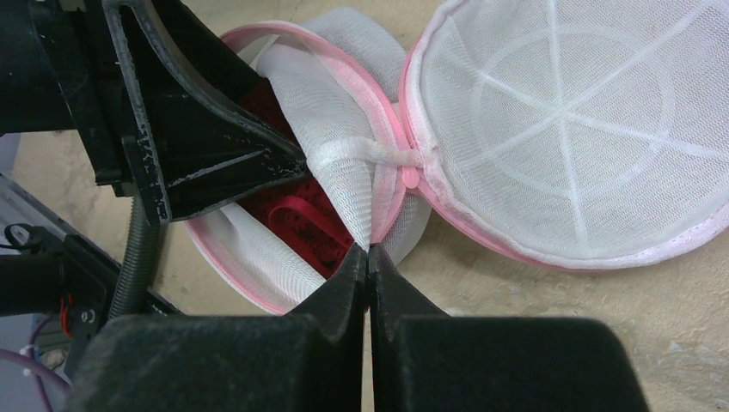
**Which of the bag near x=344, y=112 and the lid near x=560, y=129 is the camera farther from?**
the lid

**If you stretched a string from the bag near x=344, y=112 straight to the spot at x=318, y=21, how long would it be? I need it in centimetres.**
7.2 centimeters

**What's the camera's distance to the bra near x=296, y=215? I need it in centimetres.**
17.4 centimeters

